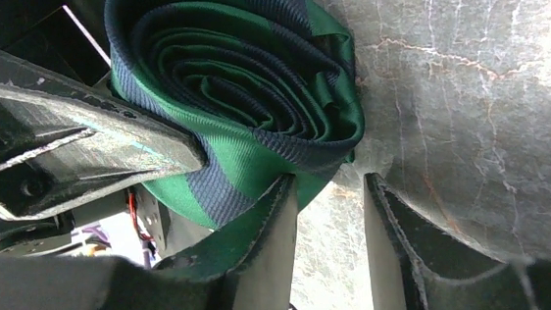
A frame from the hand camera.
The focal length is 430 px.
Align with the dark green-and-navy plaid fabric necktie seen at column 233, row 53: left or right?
left

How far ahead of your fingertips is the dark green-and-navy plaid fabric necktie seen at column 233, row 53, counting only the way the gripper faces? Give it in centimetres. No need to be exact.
3

